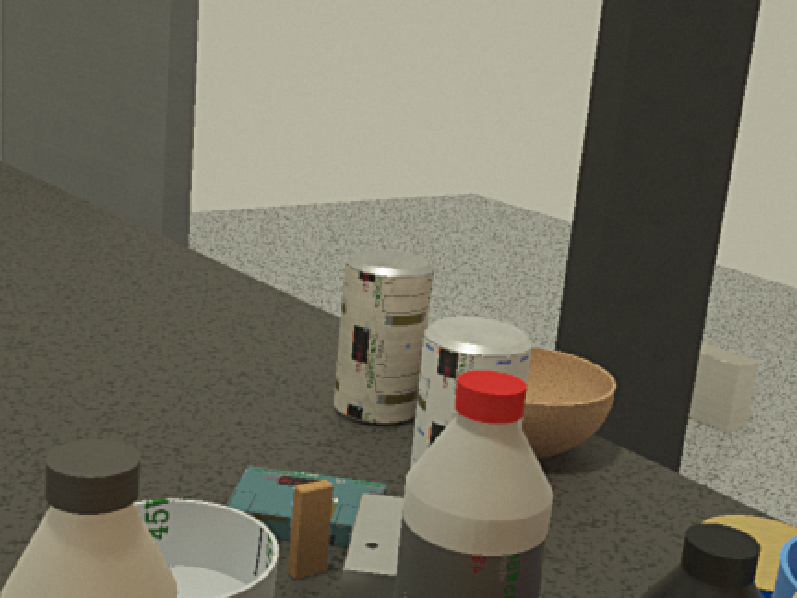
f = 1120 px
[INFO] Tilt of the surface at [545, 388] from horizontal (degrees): 61
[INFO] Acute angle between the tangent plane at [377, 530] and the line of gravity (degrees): 90
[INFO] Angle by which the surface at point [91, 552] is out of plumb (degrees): 26
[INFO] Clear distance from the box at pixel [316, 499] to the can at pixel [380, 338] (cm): 20.9
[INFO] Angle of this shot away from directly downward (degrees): 74
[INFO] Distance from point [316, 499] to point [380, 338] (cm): 22.3
